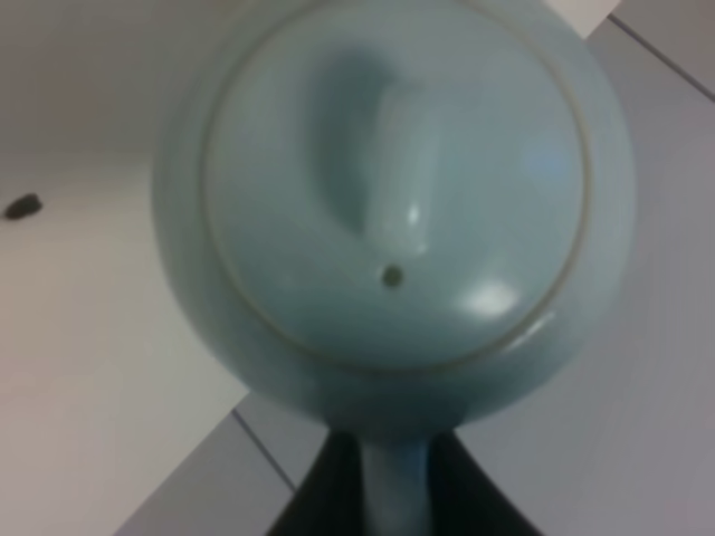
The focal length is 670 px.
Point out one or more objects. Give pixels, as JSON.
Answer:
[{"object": "blue porcelain teapot", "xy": [391, 212]}]

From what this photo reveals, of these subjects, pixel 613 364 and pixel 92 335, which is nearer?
pixel 92 335

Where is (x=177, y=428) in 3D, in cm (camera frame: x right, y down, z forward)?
(-10.0, 8.6, 37.7)

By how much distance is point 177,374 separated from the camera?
331 mm

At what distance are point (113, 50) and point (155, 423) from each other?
0.229 metres

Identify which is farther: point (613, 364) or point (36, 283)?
point (613, 364)

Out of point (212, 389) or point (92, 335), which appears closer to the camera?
point (92, 335)

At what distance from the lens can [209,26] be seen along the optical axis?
0.609ft

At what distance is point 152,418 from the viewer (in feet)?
1.146

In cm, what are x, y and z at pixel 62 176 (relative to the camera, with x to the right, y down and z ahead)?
(-8.5, -2.8, 19.6)

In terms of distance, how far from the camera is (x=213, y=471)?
50.5cm

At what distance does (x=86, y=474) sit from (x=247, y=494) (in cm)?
43.8

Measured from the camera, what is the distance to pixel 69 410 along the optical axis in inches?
11.58

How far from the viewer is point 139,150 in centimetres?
20.8

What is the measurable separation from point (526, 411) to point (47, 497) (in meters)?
0.450

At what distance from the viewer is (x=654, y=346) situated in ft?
1.643

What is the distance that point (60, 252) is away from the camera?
0.218 meters
